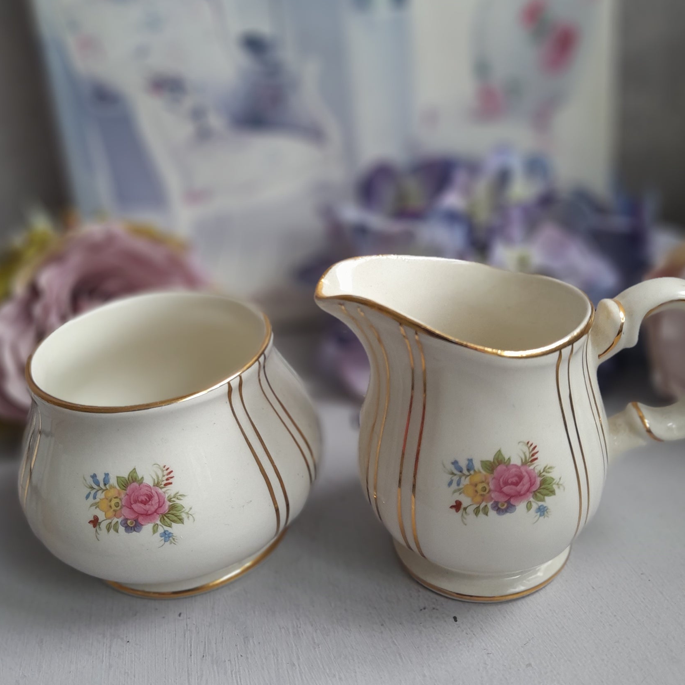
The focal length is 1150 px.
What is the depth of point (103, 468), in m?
0.354
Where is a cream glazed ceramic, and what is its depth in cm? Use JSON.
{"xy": [166, 442], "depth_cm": 35.3}
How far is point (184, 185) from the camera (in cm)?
55.3
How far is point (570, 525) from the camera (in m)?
0.351
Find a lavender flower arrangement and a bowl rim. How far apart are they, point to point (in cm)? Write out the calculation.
Lavender flower arrangement: at (485, 229), depth ≈ 49.3 cm
Bowl rim: at (164, 400), depth ≈ 34.6 cm
Difference in the image plane ≈ 13.2 cm
Depth difference = 49.3 − 34.6 = 14.7 cm
Straight-line distance = √(difference in the image plane² + depth difference²) = √(13.2² + 14.7²) = 19.8 cm
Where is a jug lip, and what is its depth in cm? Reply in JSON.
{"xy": [449, 338], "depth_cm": 32.9}
